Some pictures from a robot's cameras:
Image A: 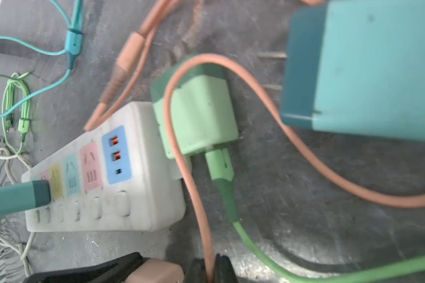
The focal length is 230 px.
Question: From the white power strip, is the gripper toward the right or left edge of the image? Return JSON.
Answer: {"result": "right"}

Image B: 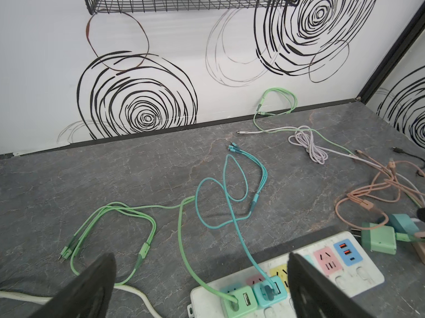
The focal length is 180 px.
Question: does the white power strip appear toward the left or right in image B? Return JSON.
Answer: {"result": "right"}

